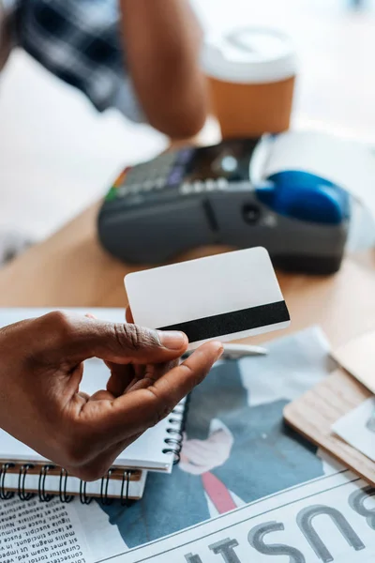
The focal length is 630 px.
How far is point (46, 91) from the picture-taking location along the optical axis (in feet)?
7.95

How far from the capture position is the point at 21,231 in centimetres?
117

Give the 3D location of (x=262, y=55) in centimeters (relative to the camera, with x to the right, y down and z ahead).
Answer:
(9, -28, 78)

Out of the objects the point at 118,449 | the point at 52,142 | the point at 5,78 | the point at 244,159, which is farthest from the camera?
the point at 5,78

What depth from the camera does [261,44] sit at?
0.80m

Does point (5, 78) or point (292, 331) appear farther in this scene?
point (5, 78)

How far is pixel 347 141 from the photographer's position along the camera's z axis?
767 millimetres

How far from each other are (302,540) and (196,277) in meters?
0.22

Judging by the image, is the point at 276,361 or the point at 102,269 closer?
the point at 276,361

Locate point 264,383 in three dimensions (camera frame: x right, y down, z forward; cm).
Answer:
(7, 10, 61)

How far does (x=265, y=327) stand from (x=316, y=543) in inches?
6.5

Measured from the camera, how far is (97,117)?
215 cm

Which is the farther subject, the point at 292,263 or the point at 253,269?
the point at 292,263

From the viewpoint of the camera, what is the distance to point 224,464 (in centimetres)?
54

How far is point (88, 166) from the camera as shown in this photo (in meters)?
1.93

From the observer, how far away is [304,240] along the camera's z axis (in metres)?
0.71

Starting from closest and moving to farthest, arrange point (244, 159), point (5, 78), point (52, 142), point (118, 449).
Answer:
point (118, 449), point (244, 159), point (52, 142), point (5, 78)

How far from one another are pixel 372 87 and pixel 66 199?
1136 mm

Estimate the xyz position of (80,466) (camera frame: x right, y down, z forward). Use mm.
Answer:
(-73, 125, 424)

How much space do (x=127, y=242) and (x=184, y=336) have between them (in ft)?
1.04

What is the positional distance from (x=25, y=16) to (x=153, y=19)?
0.86 feet

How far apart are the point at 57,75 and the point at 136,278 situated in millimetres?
698

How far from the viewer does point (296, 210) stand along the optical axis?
0.69 m
